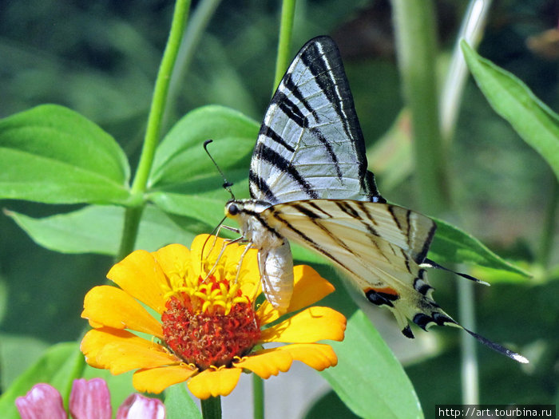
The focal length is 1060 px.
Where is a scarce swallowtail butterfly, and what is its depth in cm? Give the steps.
Pixel: (333, 199)
Edges: (275, 92), (407, 336)
Apparent size = √((407 - 275)² + (336 - 92)²) = 277 px
Physical size ≈ 5.8 cm
Distance from the camera = focal length · physical size / apparent size = 1060 · 5.8 / 277 = 22.2 cm
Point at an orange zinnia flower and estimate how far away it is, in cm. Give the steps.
Pixel: (203, 318)
Edges: (83, 316), (344, 323)
Apparent size = √((344 - 83)² + (323 - 316)²) = 261 px
Physical size ≈ 5.2 cm
Distance from the camera = focal length · physical size / apparent size = 1060 · 5.2 / 261 = 21.1 cm
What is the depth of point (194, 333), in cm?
21.1
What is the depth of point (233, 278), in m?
0.225
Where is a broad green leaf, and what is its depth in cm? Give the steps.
Pixel: (105, 229)
Edges: (5, 211), (208, 227)
Apparent size = √((208 - 5)² + (227 - 211)²) = 204 px
Physical size ≈ 5.1 cm
Distance from the camera = focal length · physical size / apparent size = 1060 · 5.1 / 204 = 26.5 cm
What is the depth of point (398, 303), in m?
0.223
